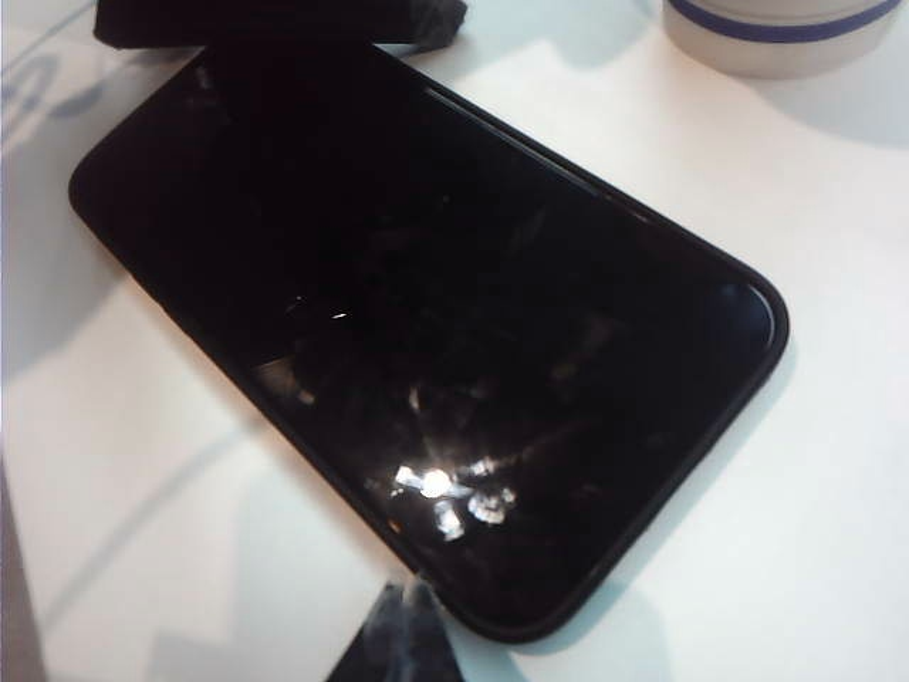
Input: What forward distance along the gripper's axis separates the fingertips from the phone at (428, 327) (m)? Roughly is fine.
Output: About 0.05 m, forward only.
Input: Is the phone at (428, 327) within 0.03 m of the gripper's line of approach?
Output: Yep.
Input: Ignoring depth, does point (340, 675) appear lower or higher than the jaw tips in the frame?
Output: In the frame, point (340, 675) appears lower than the jaw tips.
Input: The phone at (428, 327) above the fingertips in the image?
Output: Yep.
